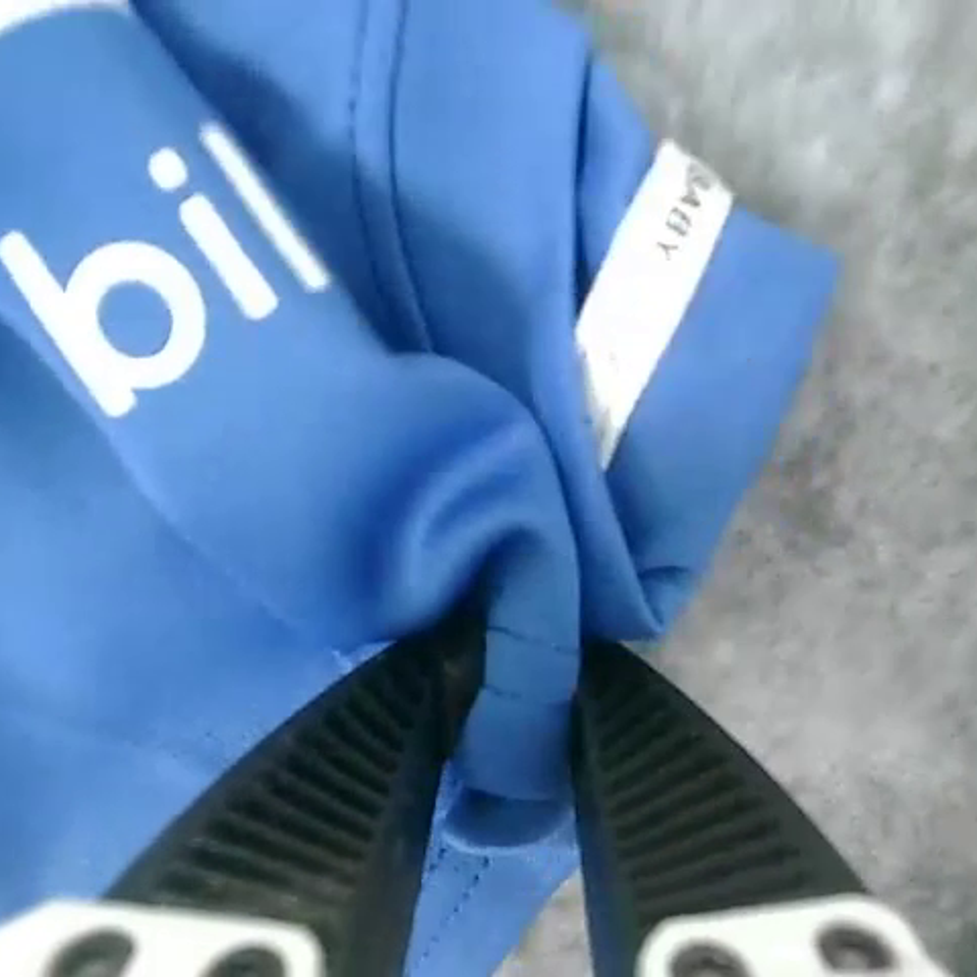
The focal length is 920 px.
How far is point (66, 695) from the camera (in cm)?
13.7
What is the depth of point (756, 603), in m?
0.146
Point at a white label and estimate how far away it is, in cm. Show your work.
Location: (642, 285)
Edges: (586, 401), (703, 166)
Apparent size = √((703 − 586)² + (401 − 166)²) = 263 px
Physical size ≈ 3.4 cm
Distance = focal length × physical size ÷ apparent size = 920 × 3.4 ÷ 263 = 11.9 cm
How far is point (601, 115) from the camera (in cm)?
11.5
